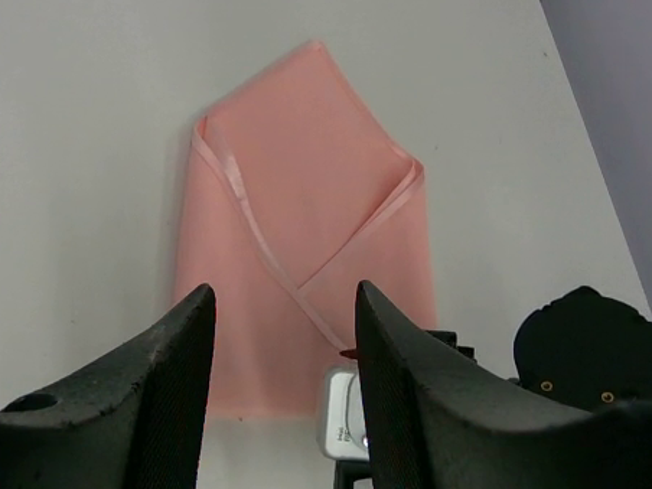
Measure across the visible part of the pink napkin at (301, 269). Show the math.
Physical size ≈ 31.2 cm
Opposite edges: (285, 59), (313, 411)
Size in the image = sqrt((313 - 285)^2 + (411 - 59)^2) = 353 px
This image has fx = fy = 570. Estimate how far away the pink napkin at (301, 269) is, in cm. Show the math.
Depth = focal length * physical size / size in the image = 570 * 31.2 / 353 = 50.4 cm
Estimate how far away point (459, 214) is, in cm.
58.1
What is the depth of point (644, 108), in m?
0.746
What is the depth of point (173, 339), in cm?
10.2
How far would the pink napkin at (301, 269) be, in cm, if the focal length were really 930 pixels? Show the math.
Depth = focal length * physical size / size in the image = 930 * 31.2 / 353 = 82.2 cm
